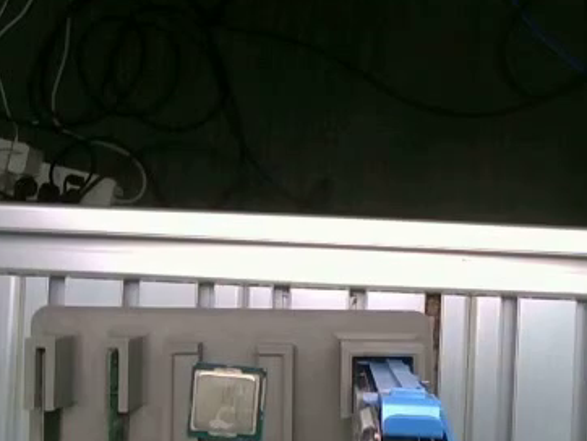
* **the processor chip at [227, 402] grip opening:** 35 mm
